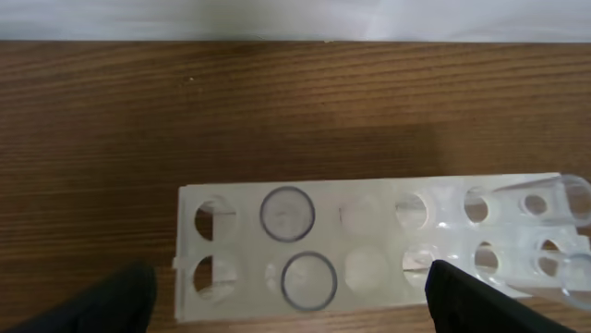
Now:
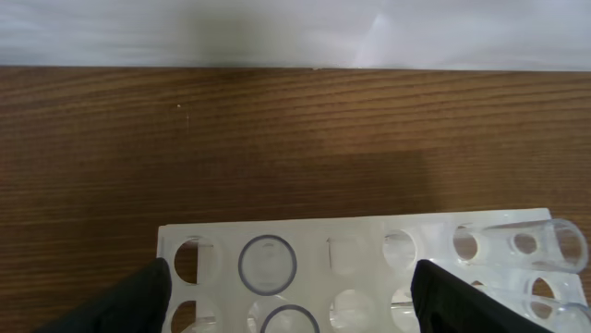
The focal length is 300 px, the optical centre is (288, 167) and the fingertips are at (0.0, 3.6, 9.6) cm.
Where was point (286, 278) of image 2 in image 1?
[306, 226]
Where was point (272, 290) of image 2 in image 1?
[293, 237]
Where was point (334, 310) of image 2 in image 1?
[348, 269]
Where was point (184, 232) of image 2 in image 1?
[204, 192]
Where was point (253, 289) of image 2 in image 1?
[273, 235]
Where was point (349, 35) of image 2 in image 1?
[361, 6]
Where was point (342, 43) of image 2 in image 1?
[353, 15]
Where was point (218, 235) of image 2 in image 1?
[236, 195]
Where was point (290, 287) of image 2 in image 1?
[309, 236]
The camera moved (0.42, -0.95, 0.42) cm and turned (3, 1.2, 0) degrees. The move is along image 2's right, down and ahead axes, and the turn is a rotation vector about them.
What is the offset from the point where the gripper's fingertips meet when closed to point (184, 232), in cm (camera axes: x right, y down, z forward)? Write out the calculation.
Same point in image 1: (204, 192)
Lens distortion: small
Corrected for the turn = (204, 192) rotated by (-3, -1.2, 0) degrees = (197, 208)
Disparity in y = 208 - 232 = -24 px
Pixels from centre = 208 - 167 = 41 px
Depth = (focal length * move down - pixels from centre * move ahead) / disparity = (300 * (-0.95) - 41 * 0.42) / (-24) = (-285 - 17.22) / (-24) = -302.22 / (-24) = 12.6 cm
Right of the camera = (x - centre x) * depth / focal length = (184 - 288) * 12.6 / 300 = -4.4 cm
Down from the camera = (y - centre y) * depth / focal length = (232 - 167) * 12.6 / 300 = 2.7 cm
Offset = (right, down, depth) - fingertips = (-4.4, 2.7, 12.6) - (0.0, 3.6, 9.6) = (-4.4, -0.9, 3.0) cm
Between the fingers? no
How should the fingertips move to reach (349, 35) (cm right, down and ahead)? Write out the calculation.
Same point in image 1: (361, 6)
Lens distortion: small
Corrected for the turn = (361, 6) rotated by (-3, -1.2, 0) degrees = (353, 26)
Disparity in y = 26 - 35 = -9 px, too small to triangulate
Depth by eye ≈ 23.5 cm
Right of the camera = (x - centre x) * depth / focal length = (349 - 288) * 23.5 / 300 = 4.8 cm
Down from the camera = (y - centre y) * depth / focal length = (35 - 167) * 23.5 / 300 = -10.3 cm
Offset = (right, down, depth) - fingertips = (4.8, -10.3, 23.5) - (0.0, 3.6, 9.6) = (4.8, -13.9, 13.9) cm
Between the fingers? no
